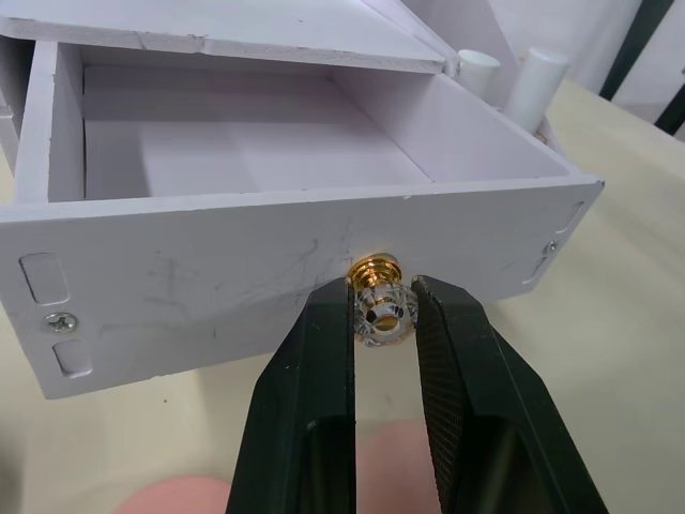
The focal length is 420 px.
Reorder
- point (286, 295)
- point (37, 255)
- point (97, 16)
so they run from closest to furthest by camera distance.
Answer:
1. point (37, 255)
2. point (286, 295)
3. point (97, 16)

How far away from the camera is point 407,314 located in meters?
0.091

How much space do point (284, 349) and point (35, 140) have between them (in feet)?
0.210

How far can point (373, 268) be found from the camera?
9.6 centimetres

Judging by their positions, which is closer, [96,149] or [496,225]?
[496,225]

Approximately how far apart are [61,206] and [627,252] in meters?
0.368

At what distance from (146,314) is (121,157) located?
0.081 metres

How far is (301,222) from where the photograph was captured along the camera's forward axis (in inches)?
3.30

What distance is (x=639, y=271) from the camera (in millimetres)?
307

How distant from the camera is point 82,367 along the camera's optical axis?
0.292ft

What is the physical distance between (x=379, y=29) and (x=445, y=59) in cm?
3.4

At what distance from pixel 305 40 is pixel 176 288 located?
0.107 metres

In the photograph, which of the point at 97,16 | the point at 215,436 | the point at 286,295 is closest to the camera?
the point at 286,295

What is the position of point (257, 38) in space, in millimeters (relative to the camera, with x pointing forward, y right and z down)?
(138, -29, -70)

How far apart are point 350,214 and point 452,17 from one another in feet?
0.957

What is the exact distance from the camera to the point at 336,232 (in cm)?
9.0

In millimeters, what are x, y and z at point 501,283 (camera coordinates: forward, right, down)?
(134, 49, 10)

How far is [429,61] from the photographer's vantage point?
0.168 meters

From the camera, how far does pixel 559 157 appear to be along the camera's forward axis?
0.131 metres

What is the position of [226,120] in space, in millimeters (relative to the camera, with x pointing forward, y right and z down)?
(179, -51, -55)

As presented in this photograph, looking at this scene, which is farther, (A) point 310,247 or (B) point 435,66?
(B) point 435,66

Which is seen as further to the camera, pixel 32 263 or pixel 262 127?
pixel 262 127

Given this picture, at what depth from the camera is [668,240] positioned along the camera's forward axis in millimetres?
355
